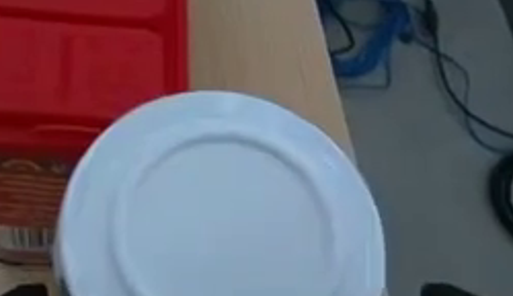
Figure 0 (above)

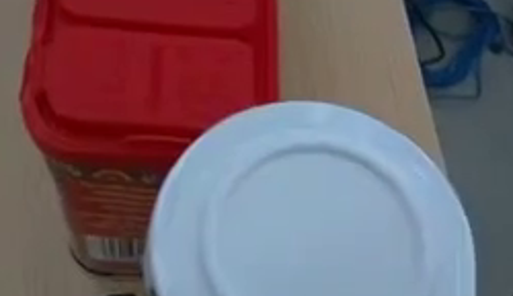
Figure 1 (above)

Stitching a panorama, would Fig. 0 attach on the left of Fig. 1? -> no
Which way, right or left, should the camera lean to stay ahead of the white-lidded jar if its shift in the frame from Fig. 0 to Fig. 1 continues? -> right
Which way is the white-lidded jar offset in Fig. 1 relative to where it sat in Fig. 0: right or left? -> right
